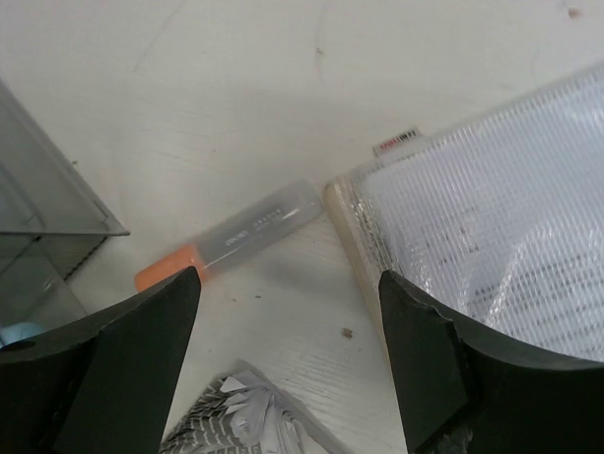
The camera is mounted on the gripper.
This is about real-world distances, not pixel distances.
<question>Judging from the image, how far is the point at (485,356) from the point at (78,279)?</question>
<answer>25.4 cm</answer>
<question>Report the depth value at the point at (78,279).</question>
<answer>24.9 cm</answer>
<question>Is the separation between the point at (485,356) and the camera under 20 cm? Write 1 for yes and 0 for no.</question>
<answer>1</answer>
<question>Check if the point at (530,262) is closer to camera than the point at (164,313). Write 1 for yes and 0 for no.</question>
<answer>0</answer>
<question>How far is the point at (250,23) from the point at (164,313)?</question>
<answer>18.9 cm</answer>
